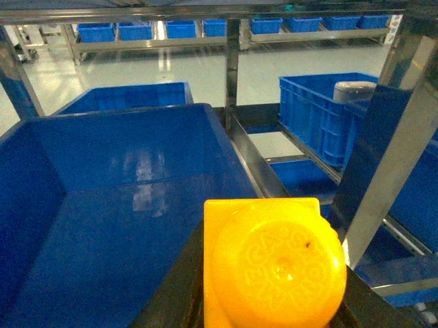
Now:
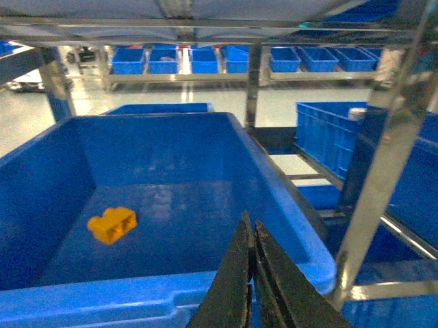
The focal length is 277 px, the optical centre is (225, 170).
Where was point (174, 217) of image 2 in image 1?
[154, 225]
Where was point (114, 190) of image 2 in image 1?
[87, 195]
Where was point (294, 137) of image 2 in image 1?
[278, 114]
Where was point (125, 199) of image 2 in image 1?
[100, 206]
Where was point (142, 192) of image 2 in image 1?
[118, 195]
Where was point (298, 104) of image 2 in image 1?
[280, 79]
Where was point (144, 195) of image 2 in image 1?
[121, 198]
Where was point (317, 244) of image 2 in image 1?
hidden
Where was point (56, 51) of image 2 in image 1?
[1, 31]
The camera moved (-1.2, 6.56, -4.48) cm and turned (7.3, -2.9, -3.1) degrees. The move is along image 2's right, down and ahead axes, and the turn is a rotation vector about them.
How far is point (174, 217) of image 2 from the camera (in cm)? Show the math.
Same point in image 1: (154, 225)
Lens distortion: small
Without the rotation = (154, 225) rotated by (-7.3, 2.9, 3.1) degrees = (163, 258)
Parallax in y = 258 - 217 = 41 px
Pixels from centre = 258 - 170 = 88 px
Depth = (focal length · move down - pixels from centre · move ahead) / parallax = (277 · 6.56 - 88 · (-4.48)) / 41 = (1817.12 - (-394.24)) / 41 = 2211.36 / 41 = 53.9 cm
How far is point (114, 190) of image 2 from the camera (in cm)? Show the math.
Same point in image 1: (87, 195)
Lens distortion: small
Without the rotation = (87, 195) rotated by (-7.3, 2.9, 3.1) degrees = (100, 223)
Parallax in y = 223 - 190 = 33 px
Pixels from centre = 223 - 170 = 53 px
Depth = (focal length · move down - pixels from centre · move ahead) / parallax = (277 · 6.56 - 53 · (-4.48)) / 33 = (1817.12 - (-237.44)) / 33 = 2054.56 / 33 = 62.3 cm
